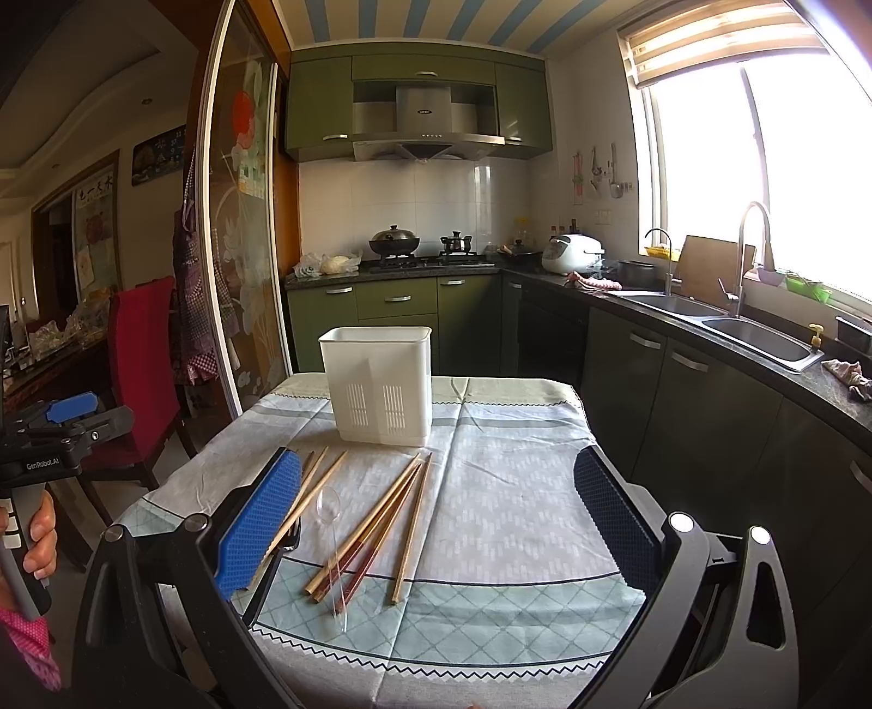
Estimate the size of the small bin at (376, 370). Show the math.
Real span ≈ 16.4 cm
Edge pixels: (375, 326), (376, 442)
Span in the image = sqrt((376 - 375)^2 + (442 - 326)^2) = 116 px
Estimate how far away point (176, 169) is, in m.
1.737
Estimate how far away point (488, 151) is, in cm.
191.3
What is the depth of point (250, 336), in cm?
125.9
